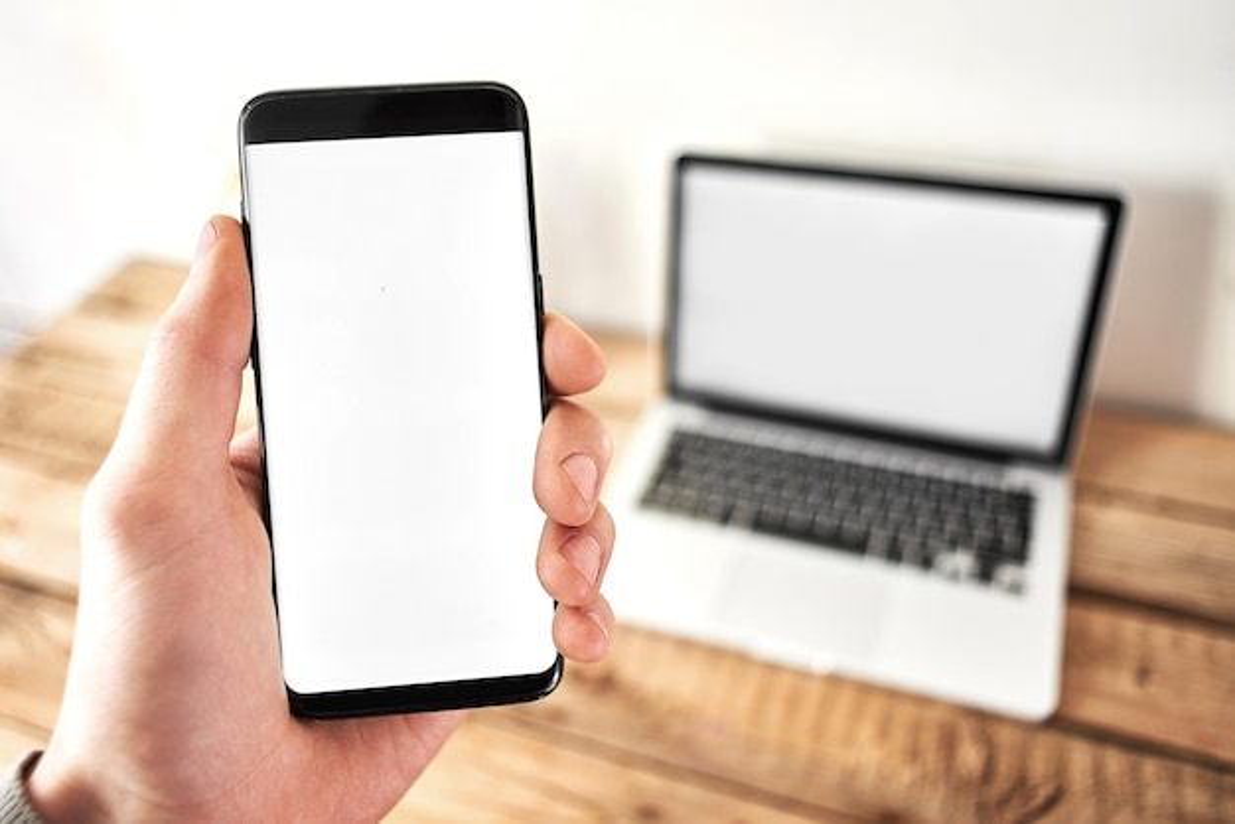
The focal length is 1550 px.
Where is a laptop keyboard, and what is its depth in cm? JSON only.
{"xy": [853, 505], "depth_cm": 106.6}
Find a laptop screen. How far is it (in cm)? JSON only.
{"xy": [886, 302], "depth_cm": 107.6}
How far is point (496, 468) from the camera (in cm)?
85.3
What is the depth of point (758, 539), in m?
1.05
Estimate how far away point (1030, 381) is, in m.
1.07
